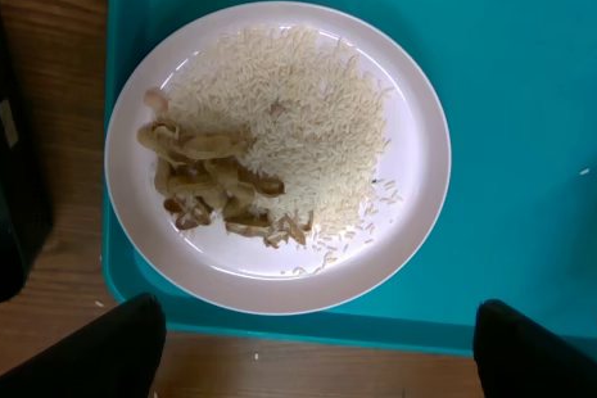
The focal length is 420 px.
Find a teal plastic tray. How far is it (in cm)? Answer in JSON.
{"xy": [564, 31], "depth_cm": 22.7}
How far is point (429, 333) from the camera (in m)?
0.308
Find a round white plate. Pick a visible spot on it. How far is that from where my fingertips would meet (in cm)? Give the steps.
Where the fingertips would meet: at (316, 315), depth ≈ 9.5 cm
Round white plate: at (252, 277), depth ≈ 26.9 cm
Forward = object depth - fingertip depth = 26.9 - 9.5 = 17.4 cm
Right of the fingertips ≈ -4.3 cm
Down from the fingertips ≈ 3.7 cm
Total distance = √(forward² + right² + down²) = √(17.4² + (-4.3)² + 3.7²) = 18.3 cm
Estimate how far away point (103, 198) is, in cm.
23.6
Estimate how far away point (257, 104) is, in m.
0.216
